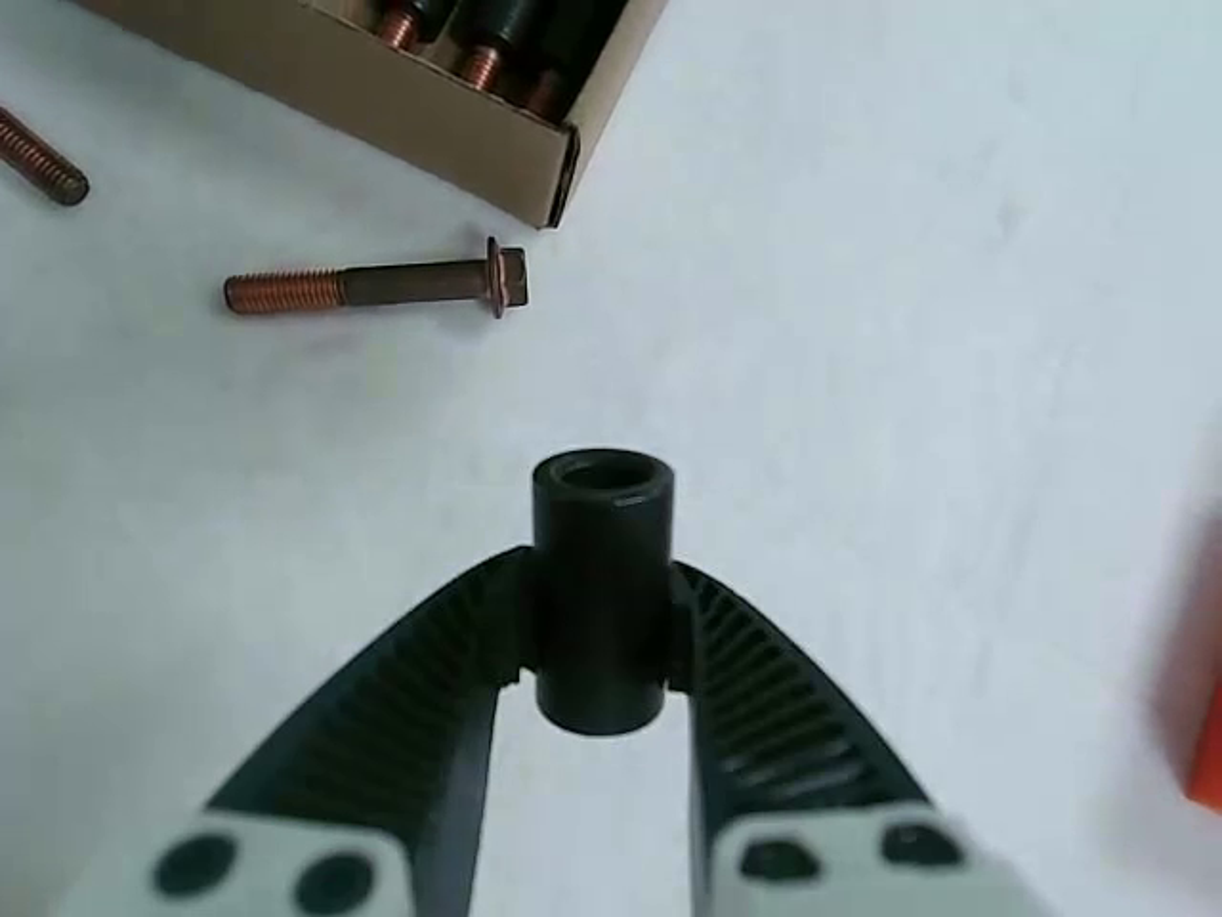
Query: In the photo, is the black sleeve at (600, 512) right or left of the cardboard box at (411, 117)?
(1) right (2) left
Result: (1)
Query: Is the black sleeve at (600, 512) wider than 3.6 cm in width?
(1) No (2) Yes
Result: (1)
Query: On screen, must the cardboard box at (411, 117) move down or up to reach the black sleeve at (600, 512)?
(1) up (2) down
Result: (2)
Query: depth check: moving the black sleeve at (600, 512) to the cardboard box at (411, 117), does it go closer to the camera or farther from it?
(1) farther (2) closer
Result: (1)
